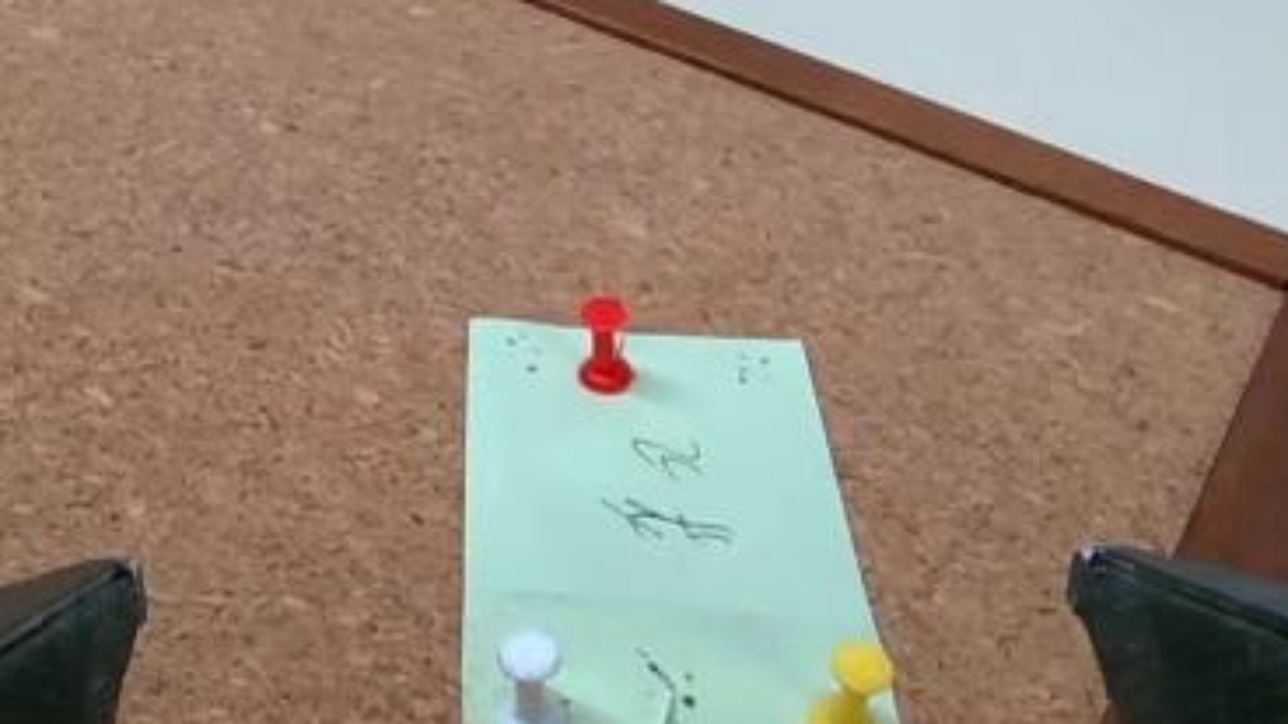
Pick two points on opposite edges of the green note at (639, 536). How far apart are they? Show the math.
Physical size ≈ 5.0 cm
Opposite edges: (467, 524), (851, 551)
Size in the image = √((851 - 467)² + (551 - 524)²) = 385 px
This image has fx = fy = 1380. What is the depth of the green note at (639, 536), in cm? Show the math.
Distance = focal length · physical size / size in the image = 1380 · 5.0 / 385 = 17.9 cm
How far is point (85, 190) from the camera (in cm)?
22.2
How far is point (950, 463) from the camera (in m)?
0.19
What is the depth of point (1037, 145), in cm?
26.2
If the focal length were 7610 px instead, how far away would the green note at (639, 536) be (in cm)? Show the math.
Distance = focal length · physical size / size in the image = 7610 · 5.0 / 385 = 98.8 cm
